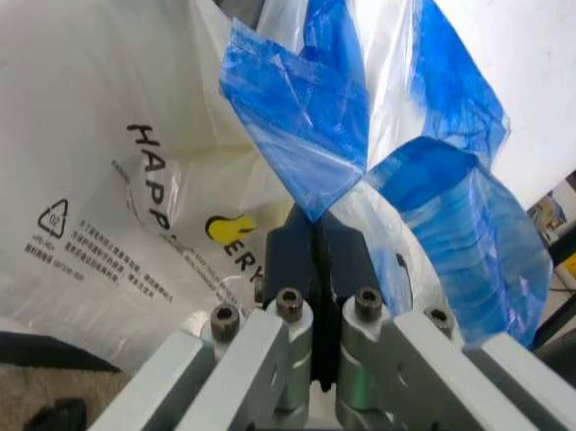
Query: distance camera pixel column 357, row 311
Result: about 3.5 in
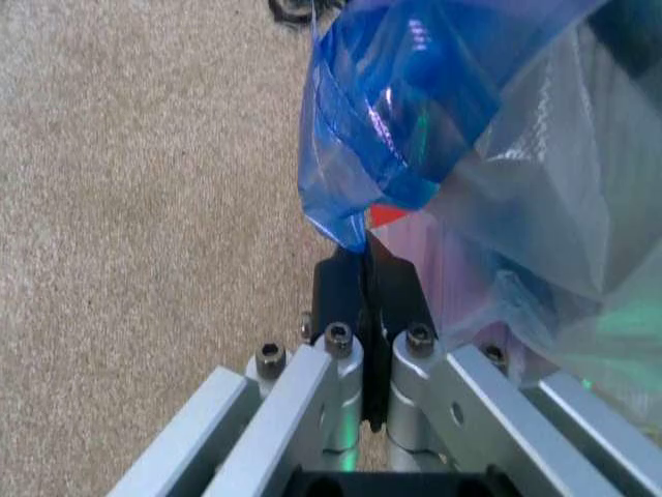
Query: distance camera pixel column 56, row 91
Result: about 12.5 in
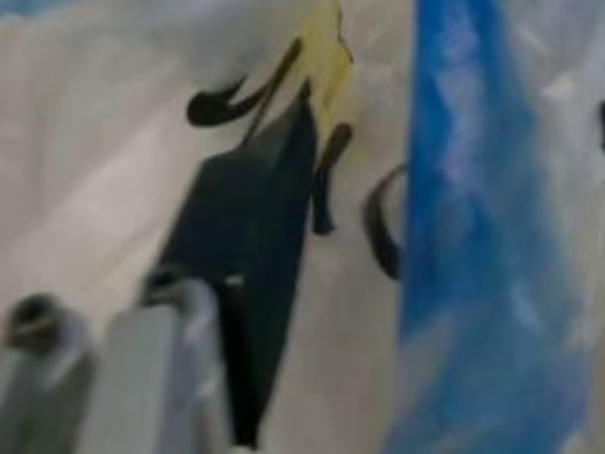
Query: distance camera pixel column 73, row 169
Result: about 17.5 in
